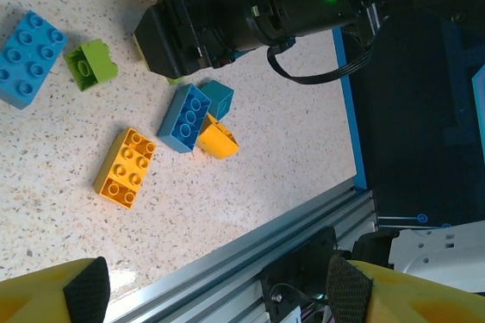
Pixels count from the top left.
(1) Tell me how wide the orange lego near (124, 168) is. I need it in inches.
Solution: It measures about 1.4 in.
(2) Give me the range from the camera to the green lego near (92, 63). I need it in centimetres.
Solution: The camera is 25.6 cm from the green lego near (92, 63).
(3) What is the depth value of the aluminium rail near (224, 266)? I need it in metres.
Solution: 0.382 m, roughly.
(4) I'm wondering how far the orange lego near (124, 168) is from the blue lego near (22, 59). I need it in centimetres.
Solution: I'd say 10.7 cm.
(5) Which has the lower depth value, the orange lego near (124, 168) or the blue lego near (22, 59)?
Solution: The blue lego is the nearer one.
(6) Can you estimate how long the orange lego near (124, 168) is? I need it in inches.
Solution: Probably 2.4 in.
